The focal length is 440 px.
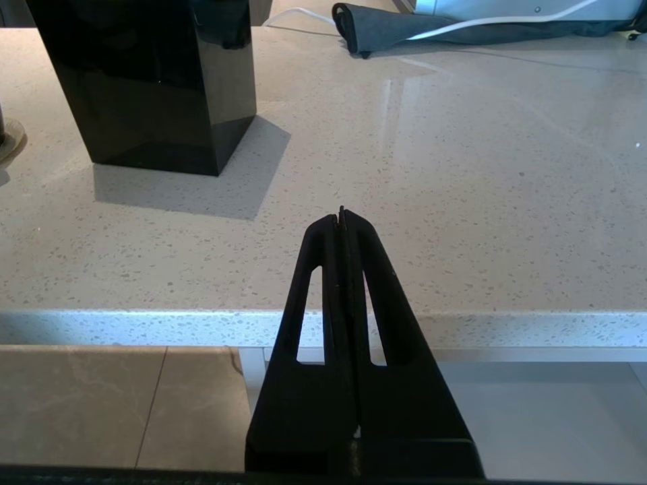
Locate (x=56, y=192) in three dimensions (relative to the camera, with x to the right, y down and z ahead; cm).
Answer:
(-23.5, -4.4, 37.3)

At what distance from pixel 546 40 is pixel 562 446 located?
38.42 inches

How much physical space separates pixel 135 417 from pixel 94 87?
3.228 ft

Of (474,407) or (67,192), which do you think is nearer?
(67,192)

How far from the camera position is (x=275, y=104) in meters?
0.503

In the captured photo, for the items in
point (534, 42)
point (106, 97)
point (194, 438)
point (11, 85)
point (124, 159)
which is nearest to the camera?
point (106, 97)

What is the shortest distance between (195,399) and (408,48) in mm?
970

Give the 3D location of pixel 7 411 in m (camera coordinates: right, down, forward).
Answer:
(-0.825, 0.442, 1.095)

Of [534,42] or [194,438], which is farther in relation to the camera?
[194,438]

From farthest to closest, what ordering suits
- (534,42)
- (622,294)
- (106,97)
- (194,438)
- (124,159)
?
(194,438)
(534,42)
(124,159)
(106,97)
(622,294)

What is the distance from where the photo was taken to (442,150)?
0.437 m

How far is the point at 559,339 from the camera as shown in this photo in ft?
1.012

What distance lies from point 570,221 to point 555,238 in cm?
3.0

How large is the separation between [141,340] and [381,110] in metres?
0.354

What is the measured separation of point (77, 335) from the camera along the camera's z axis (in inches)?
11.49

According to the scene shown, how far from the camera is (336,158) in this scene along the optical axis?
42.1cm

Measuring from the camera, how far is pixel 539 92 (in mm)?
544

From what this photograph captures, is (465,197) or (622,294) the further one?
(465,197)

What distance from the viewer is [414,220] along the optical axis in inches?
14.08

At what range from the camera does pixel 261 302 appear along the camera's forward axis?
0.948ft

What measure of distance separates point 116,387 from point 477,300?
3.709ft

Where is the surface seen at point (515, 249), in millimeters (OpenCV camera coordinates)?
(146, 5, 337)

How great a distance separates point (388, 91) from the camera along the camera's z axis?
0.535 meters
